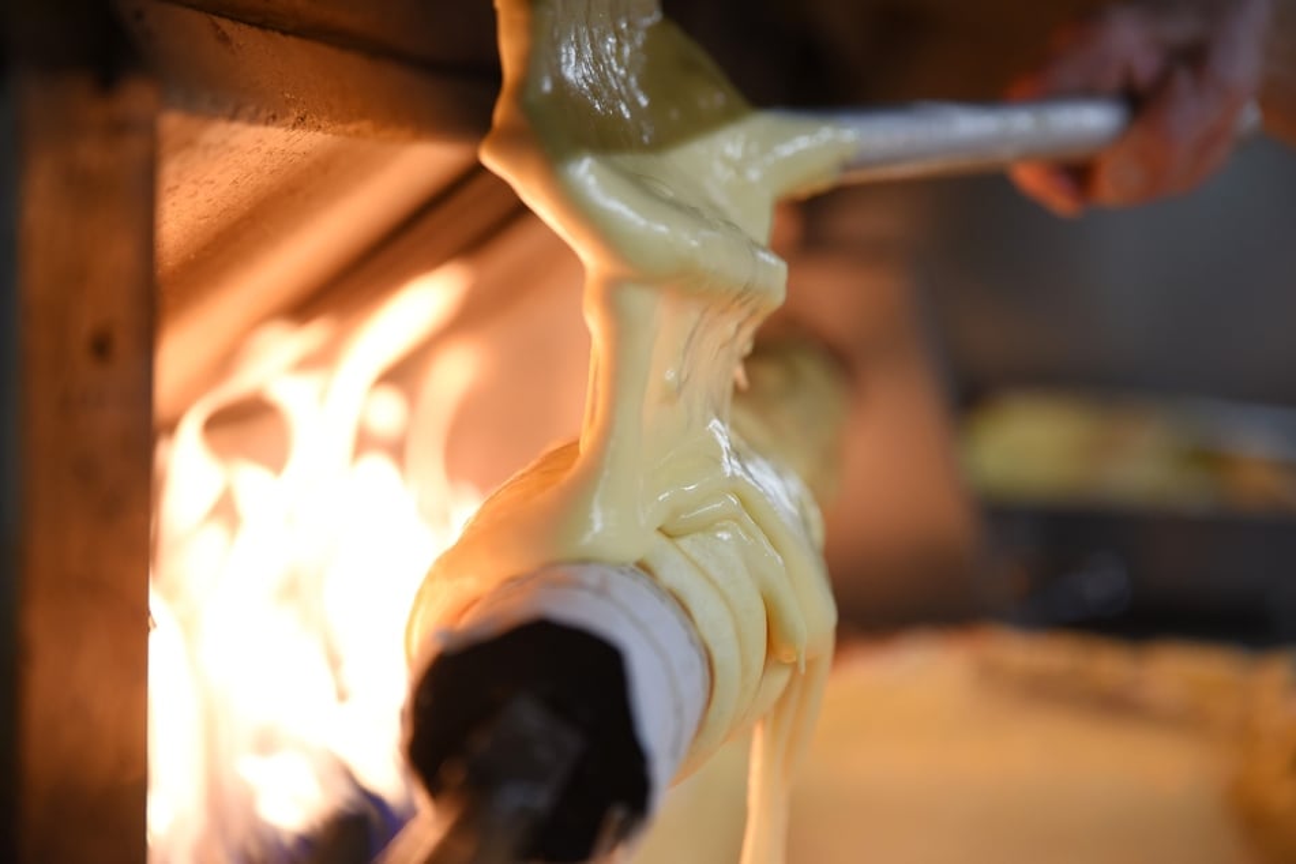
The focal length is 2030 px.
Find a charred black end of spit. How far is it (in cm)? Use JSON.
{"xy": [533, 742], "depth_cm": 72.0}
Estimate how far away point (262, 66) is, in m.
0.80
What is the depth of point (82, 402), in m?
0.72
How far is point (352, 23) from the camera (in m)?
0.85
